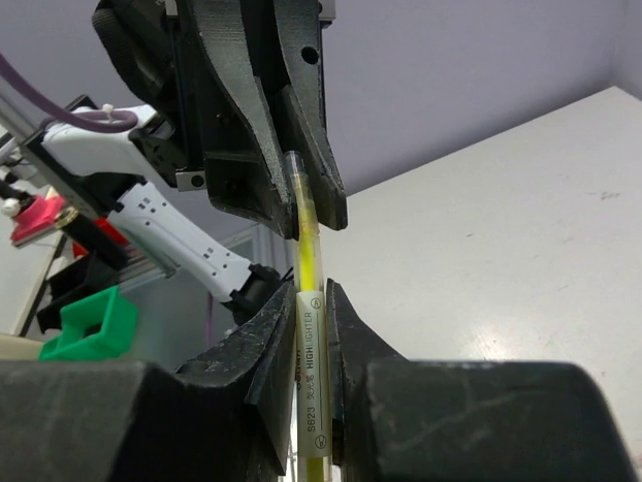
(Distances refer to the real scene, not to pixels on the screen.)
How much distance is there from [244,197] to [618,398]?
0.499 meters

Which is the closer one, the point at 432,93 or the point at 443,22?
the point at 443,22

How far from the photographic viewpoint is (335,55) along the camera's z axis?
2.260 ft

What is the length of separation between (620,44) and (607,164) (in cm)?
26.8

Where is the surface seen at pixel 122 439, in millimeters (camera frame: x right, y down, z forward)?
(-15, 15, 30)

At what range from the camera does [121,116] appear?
379 mm

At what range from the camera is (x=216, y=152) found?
7.20 inches

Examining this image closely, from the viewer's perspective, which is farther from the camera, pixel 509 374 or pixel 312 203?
pixel 312 203

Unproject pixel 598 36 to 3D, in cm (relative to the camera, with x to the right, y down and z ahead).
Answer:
(51.4, -37.9, 73.5)

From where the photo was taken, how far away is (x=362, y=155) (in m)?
0.832

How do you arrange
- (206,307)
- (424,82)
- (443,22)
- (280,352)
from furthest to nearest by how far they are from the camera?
(206,307) > (424,82) > (443,22) > (280,352)

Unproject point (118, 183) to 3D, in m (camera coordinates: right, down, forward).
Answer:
(-0.252, -0.072, 0.504)

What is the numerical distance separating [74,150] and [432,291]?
1.681 ft

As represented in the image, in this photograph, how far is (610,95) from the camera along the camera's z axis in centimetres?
75.9

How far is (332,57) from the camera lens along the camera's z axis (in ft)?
2.266

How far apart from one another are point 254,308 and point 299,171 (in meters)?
0.459

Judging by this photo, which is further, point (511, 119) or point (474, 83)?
point (511, 119)

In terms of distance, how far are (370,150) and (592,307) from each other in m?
0.483

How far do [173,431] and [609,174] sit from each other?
2.591 feet

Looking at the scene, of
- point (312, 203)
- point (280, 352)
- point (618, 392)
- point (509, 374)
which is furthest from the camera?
point (618, 392)

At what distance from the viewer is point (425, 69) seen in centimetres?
72.9

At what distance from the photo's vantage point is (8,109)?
0.662 meters

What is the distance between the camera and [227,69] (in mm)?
156
